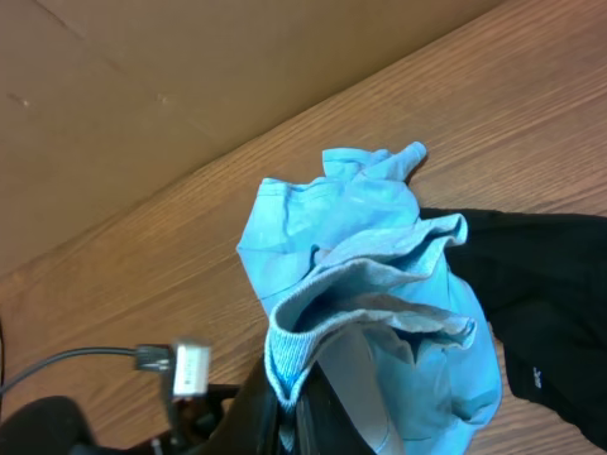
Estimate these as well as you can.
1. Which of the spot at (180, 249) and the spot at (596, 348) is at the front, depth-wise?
The spot at (596, 348).
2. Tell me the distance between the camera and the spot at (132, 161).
22.1 inches.
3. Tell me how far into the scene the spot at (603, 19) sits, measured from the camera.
18.7 inches.
